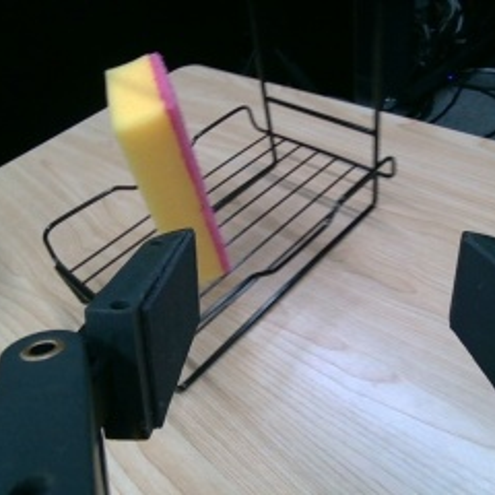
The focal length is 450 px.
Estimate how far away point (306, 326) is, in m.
0.274
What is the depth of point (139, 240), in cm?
35.7
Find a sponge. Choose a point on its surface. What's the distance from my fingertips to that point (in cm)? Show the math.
Where the fingertips would meet: pixel (325, 273), depth ≈ 11.2 cm
Sponge: pixel (143, 104), depth ≈ 19.8 cm
Forward = object depth - fingertip depth = 19.8 - 11.2 = 8.6 cm
Right of the fingertips ≈ -7.4 cm
Down from the fingertips ≈ -7.0 cm
Distance = sqrt(forward^2 + right^2 + down^2) = sqrt(8.6^2 + (-7.4)^2 + (-7.0)^2) = 13.3 cm
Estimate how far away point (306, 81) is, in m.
1.361
